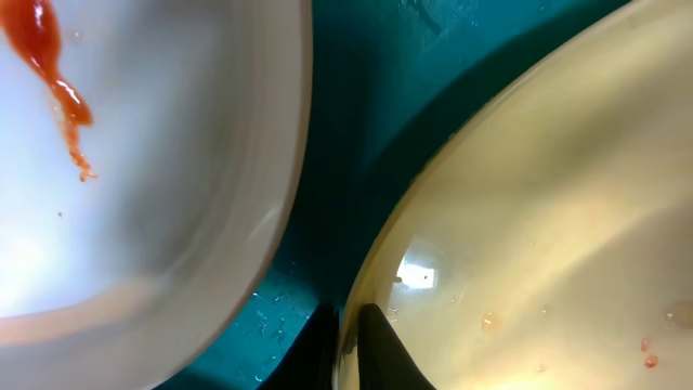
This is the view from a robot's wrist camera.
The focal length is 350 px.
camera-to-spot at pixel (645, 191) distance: 9.2 cm
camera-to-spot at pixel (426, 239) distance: 9.1 cm
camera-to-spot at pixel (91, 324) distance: 9.4 cm
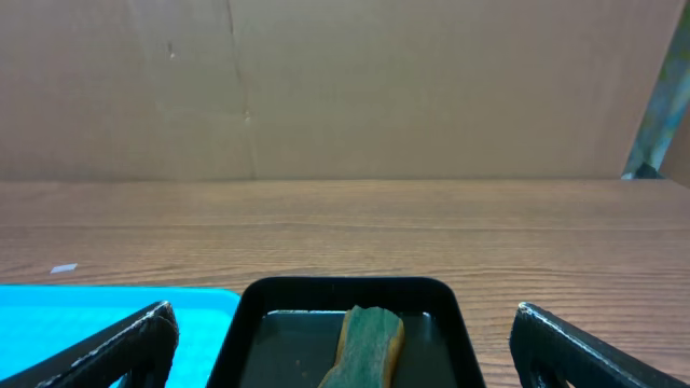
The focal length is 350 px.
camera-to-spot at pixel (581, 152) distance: 61.5 cm
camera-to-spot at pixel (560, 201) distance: 54.9 cm
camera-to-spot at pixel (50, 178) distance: 66.0 cm
